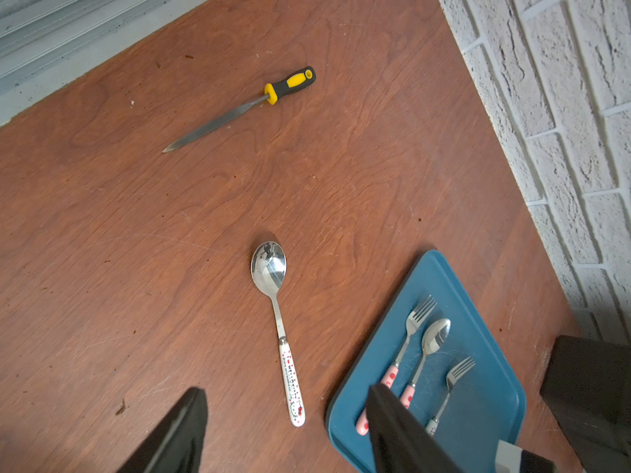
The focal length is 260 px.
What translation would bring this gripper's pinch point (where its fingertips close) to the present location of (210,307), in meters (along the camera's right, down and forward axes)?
(-0.087, 0.008, 0.138)

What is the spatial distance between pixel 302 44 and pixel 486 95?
0.389 m

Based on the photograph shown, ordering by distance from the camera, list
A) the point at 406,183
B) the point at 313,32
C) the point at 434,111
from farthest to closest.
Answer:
1. the point at 434,111
2. the point at 406,183
3. the point at 313,32

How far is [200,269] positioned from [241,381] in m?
0.109

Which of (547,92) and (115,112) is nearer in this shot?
(115,112)

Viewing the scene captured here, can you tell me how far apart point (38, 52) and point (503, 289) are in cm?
68.9

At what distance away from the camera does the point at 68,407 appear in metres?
0.174

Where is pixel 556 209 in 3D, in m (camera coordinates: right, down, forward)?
(0.476, -0.049, 0.581)

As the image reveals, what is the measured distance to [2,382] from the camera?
0.512 feet

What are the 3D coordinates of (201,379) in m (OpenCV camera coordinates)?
(-0.102, 0.119, 0.225)

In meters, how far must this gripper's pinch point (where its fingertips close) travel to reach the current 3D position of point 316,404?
0.232

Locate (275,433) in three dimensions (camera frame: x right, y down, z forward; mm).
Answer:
(-42, 188, 263)

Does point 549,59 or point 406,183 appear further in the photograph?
point 549,59

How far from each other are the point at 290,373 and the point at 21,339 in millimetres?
214

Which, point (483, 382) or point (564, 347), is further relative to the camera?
point (564, 347)

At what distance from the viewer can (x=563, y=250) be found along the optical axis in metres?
0.623

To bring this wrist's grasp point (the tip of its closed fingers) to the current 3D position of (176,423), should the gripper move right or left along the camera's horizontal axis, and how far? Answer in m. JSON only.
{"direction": "left", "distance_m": 0.029}

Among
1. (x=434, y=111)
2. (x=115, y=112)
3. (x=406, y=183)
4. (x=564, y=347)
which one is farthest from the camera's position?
(x=564, y=347)

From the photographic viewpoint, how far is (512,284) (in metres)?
0.542

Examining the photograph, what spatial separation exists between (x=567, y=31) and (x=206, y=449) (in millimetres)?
659

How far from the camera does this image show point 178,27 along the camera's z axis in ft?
0.749

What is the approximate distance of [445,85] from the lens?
44.1 centimetres

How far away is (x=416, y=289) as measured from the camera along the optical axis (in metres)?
0.382

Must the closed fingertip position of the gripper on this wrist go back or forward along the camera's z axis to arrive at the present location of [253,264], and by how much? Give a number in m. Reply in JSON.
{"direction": "forward", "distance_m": 0.152}

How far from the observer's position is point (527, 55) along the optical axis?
45.2 cm

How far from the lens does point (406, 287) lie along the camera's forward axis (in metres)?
0.355

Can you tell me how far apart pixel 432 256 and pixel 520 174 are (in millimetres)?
325
